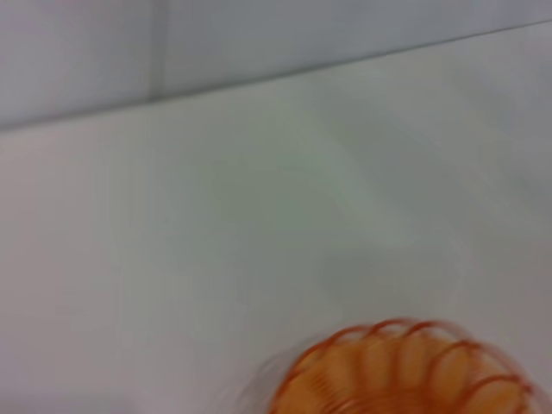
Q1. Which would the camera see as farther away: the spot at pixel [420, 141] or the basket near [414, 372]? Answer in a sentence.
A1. Of the spot at pixel [420, 141] and the basket near [414, 372], the more distant from the viewpoint is the spot at pixel [420, 141].

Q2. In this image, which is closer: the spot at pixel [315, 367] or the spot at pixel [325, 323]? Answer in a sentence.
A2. In this photo, of the spot at pixel [315, 367] and the spot at pixel [325, 323], the one closer to the camera is the spot at pixel [315, 367].

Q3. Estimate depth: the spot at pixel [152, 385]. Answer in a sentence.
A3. Along the camera's viewing axis, the spot at pixel [152, 385] is 12.2 inches out.

